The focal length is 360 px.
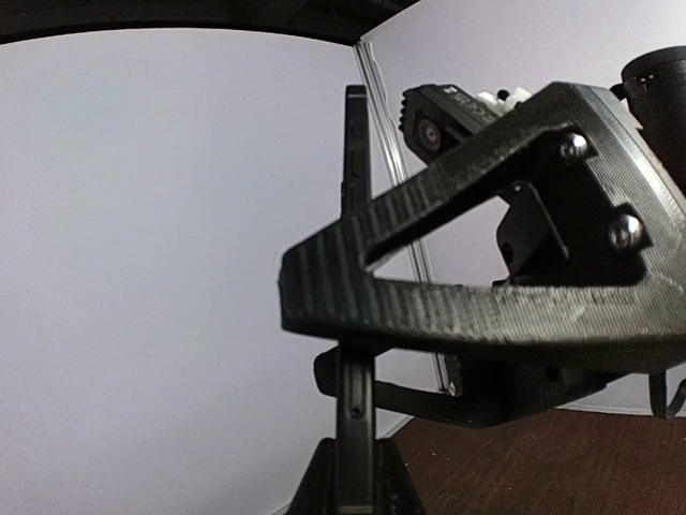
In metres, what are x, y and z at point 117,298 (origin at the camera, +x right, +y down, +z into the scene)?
(-0.359, 0.045, 0.469)

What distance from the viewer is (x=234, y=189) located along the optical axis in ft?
2.02

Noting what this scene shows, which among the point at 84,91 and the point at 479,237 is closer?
the point at 84,91

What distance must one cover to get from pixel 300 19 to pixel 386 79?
4.811 ft

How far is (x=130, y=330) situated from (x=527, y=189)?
557 mm

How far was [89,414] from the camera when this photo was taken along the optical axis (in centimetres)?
41.2

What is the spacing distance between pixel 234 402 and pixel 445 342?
0.60 metres

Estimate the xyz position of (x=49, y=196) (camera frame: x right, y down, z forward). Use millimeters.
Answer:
(-459, -109, 406)

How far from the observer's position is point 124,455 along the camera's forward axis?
0.43 meters

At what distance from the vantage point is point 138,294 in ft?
1.61

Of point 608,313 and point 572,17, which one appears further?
point 572,17

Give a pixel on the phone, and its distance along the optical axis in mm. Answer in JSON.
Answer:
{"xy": [356, 156], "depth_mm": 94}

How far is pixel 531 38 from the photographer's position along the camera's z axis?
53.4cm

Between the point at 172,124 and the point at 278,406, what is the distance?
21.20 inches

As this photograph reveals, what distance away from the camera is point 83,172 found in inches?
17.36

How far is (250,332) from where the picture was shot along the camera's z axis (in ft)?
1.99

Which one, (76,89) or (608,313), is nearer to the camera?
(608,313)

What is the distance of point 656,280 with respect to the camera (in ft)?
0.15
